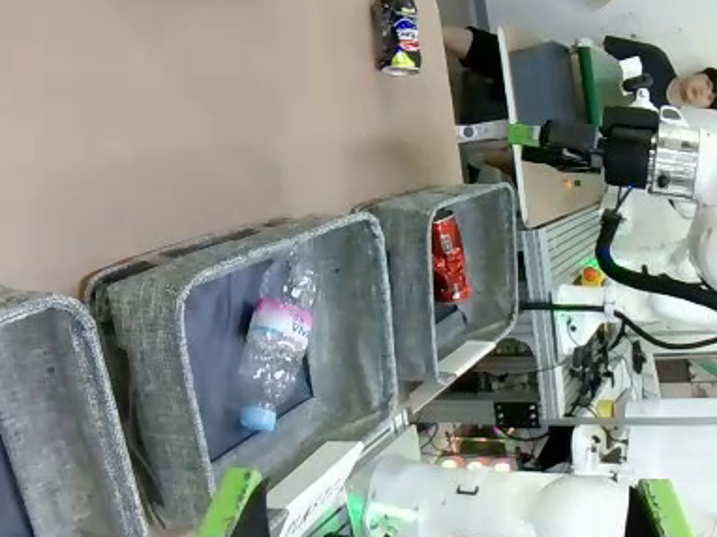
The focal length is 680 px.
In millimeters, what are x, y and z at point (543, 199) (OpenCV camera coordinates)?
(583, -223, 2100)

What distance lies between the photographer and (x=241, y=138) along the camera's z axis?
656mm

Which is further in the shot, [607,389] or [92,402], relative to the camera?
[607,389]

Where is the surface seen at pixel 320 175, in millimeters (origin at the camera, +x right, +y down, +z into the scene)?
(-44, -105, 763)

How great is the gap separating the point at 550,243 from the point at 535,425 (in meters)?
0.610

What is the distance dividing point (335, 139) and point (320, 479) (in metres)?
0.394

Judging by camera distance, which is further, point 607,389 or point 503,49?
point 607,389

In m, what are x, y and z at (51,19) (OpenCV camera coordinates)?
(-0.240, -0.196, 0.472)

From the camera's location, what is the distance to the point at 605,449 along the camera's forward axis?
2025mm

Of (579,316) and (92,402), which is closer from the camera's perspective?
(92,402)

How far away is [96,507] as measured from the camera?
1.414 feet

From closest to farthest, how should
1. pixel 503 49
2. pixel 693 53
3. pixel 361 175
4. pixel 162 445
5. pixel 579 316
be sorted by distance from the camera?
pixel 162 445
pixel 361 175
pixel 503 49
pixel 579 316
pixel 693 53

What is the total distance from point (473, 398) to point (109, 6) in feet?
6.551

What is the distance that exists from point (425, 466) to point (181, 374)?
695 mm

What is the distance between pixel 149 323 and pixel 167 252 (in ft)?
0.405

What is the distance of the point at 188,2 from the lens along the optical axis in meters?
0.596

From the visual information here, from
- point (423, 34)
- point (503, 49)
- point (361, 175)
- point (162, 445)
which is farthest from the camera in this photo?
point (503, 49)

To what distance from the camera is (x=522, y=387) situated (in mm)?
2338

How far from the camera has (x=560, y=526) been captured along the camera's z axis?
0.865 meters

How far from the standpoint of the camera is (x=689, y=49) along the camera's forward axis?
10.873ft

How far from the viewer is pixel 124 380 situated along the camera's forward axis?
496 millimetres

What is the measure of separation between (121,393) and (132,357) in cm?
4.3

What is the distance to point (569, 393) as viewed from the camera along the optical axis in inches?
88.43
